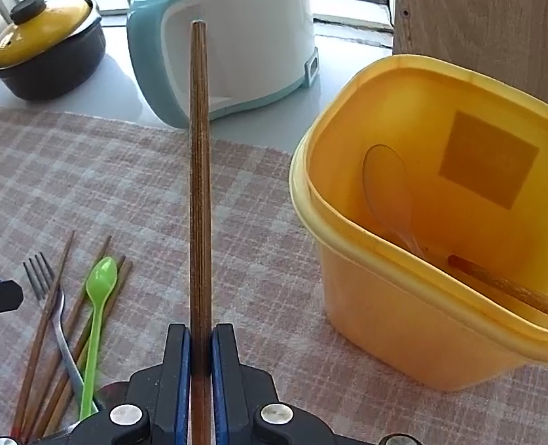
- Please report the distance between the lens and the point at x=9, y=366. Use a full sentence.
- Looking through the camera, the point at x=9, y=366 is about 25.2 centimeters away.
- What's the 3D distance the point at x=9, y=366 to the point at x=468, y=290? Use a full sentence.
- Between the point at x=9, y=366 and the point at x=468, y=290, the distance is 31.4 centimeters.
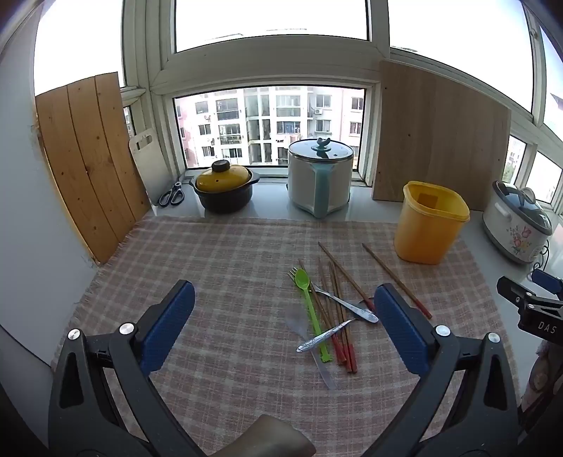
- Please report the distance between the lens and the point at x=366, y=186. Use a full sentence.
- Looking through the camera, the point at x=366, y=186 is about 66.9 centimeters away.
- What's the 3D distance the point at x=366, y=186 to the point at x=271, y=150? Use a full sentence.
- Between the point at x=366, y=186 and the point at x=271, y=150, the distance is 33.9 centimeters.
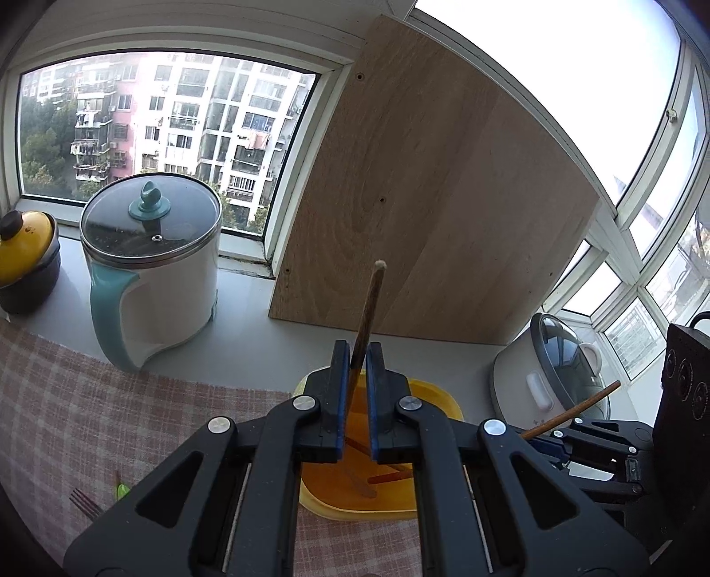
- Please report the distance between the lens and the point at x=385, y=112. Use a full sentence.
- Looking through the camera, the point at x=385, y=112 is about 24.7 centimeters away.
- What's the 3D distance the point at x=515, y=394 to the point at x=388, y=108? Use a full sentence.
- Between the point at x=515, y=394 and the point at x=388, y=108, the distance is 43.7 centimeters.
